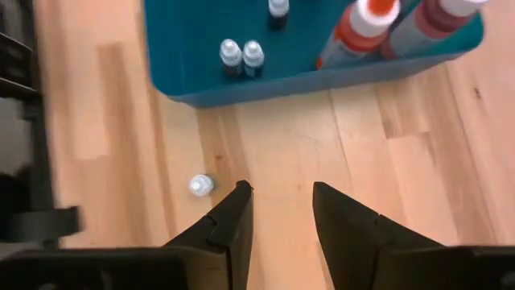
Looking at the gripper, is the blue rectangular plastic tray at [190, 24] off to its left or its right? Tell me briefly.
Left!
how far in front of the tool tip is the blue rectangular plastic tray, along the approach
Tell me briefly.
Roughly 191 mm ahead of the tips.
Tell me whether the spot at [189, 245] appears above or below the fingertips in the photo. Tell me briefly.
The spot at [189, 245] appears below the fingertips in the photo.
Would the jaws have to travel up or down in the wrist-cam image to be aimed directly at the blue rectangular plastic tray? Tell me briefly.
Up in the wrist-cam view.
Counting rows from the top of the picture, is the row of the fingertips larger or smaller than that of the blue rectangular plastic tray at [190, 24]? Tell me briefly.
The row number is larger for the fingertips.
